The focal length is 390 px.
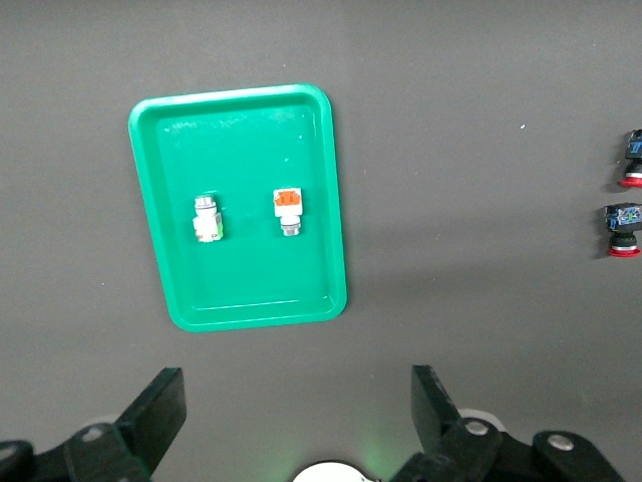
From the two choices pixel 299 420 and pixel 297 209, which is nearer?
pixel 297 209

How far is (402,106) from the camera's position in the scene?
1.728 ft

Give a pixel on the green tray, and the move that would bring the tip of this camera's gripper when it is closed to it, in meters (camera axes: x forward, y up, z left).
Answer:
(252,277), offset (0.424, 0.013, 0.098)

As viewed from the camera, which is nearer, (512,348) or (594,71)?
(594,71)

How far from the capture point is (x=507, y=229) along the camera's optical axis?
1.895ft

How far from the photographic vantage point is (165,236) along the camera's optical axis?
0.546 meters

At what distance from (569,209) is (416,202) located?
229 mm

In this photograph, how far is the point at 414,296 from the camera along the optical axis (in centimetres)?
60.5

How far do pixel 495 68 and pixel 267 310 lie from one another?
465mm

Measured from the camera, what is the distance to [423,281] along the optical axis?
0.598 m

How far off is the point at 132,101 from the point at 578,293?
717 mm

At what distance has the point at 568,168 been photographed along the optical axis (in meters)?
0.554

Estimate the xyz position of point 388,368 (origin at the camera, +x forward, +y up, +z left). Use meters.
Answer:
(0.639, -0.202, -0.106)

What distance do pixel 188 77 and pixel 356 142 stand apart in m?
0.239

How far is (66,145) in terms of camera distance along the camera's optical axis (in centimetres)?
53.0

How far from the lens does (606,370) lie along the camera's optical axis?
649 mm

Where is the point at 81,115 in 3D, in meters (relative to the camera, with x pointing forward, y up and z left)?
(0.520, 0.175, 0.327)

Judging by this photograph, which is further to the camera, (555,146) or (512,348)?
(512,348)
